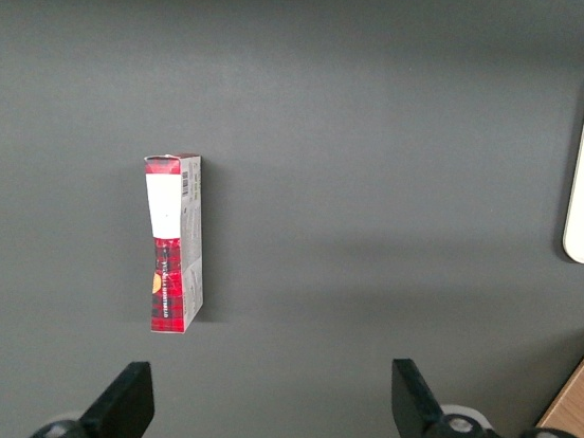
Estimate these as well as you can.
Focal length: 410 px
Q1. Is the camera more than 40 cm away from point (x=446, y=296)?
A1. Yes.

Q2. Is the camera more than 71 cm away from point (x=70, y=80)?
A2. No.

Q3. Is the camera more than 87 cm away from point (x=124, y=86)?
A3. No.

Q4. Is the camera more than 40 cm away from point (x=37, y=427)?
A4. Yes.

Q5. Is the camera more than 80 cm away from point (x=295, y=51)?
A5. No.

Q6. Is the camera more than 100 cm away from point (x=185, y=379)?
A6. No.

